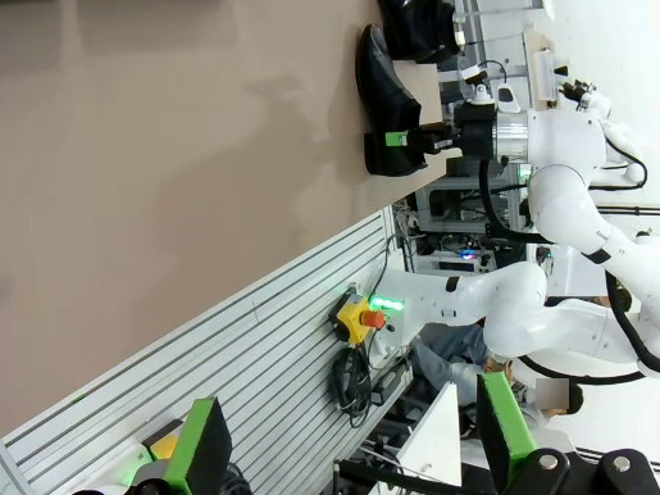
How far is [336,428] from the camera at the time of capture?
1.03 meters

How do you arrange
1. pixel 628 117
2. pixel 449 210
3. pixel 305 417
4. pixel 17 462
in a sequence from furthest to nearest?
pixel 628 117
pixel 449 210
pixel 305 417
pixel 17 462

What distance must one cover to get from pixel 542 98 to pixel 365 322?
2.06 meters

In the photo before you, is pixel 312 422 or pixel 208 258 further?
pixel 312 422

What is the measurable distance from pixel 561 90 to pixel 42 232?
283.1 cm

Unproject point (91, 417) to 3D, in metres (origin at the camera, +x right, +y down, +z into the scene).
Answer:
(-0.322, 0.224, 0.540)

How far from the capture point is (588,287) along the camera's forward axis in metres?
2.35

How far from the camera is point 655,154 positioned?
11.142 ft

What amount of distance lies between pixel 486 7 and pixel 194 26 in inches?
145.67

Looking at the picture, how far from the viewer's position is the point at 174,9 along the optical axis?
1.521ft

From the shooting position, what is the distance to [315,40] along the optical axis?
67.7 cm

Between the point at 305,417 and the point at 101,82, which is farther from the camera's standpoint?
the point at 305,417

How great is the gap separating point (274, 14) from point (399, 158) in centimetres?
31.9

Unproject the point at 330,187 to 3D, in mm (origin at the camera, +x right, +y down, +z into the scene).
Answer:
(0, -94, 733)

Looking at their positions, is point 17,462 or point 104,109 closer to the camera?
point 104,109

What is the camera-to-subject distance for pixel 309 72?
67.0cm

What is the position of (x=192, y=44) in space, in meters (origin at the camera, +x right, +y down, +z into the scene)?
(-0.160, -0.236, 0.491)

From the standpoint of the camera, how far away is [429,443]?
1268 mm

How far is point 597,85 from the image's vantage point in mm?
3471

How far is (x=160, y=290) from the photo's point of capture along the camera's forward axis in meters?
0.48

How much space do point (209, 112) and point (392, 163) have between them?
1.200 ft

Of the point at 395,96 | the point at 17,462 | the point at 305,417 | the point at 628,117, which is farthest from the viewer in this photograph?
the point at 628,117

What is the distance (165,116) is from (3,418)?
348mm
